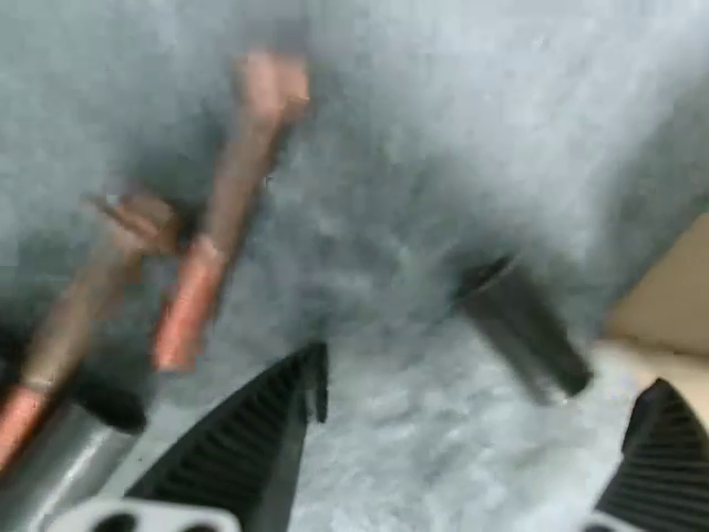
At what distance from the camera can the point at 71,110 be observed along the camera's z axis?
113 millimetres

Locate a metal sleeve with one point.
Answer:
(55, 444)

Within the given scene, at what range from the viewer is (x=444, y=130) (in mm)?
127

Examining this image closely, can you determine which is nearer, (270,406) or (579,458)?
(270,406)

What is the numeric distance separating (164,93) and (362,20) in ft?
0.167

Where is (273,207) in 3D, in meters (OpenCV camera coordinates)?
(-0.023, -0.014, 0.120)

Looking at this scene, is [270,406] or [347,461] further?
[347,461]

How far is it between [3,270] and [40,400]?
3.0 centimetres

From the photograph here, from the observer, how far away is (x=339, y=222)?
12.3 cm

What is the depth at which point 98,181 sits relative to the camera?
11.4 cm

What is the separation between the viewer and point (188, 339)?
0.114 m

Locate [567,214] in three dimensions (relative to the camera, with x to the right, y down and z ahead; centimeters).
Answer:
(5.3, -1.4, 13.3)

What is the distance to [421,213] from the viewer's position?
0.126 m

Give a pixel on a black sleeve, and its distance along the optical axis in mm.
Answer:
[521, 326], 116 mm

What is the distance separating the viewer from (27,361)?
0.106 meters

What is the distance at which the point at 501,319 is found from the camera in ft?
0.382

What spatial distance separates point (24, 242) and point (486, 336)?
108 mm

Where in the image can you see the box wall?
(665,300)

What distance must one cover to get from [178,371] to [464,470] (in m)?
0.075
